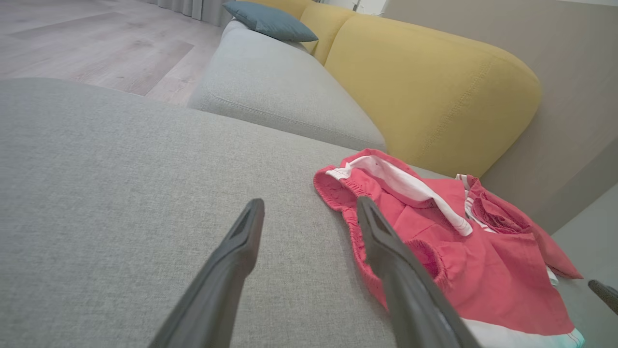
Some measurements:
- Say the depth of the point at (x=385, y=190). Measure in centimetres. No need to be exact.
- The camera is separated from the point at (x=385, y=190) by 32 centimeters.
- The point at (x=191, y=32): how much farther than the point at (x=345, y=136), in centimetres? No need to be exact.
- The depth of the point at (x=191, y=32) exceeds that of the point at (x=345, y=136) by 160 centimeters.
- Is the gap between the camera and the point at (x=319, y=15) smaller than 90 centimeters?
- no
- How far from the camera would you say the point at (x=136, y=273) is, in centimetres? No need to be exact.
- The depth at the point at (x=136, y=273) is 15 centimeters.
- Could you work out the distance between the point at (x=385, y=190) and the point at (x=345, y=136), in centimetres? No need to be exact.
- Measured in 3D, the distance from the point at (x=385, y=190) to the point at (x=345, y=136) is 35 centimeters.
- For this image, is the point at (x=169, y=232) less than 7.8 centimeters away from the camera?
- no
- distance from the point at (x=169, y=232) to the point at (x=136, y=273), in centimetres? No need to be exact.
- As the crow flies, the point at (x=169, y=232) to the point at (x=136, y=273) is 4 centimeters.
